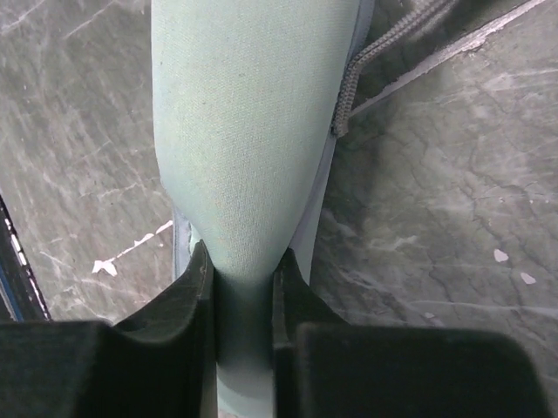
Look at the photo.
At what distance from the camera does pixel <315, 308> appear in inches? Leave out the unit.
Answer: 3.4
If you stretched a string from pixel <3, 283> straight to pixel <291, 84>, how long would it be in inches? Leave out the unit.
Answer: 16.2
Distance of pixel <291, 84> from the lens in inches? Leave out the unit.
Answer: 4.2
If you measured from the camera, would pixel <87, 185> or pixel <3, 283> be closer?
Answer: pixel <87, 185>
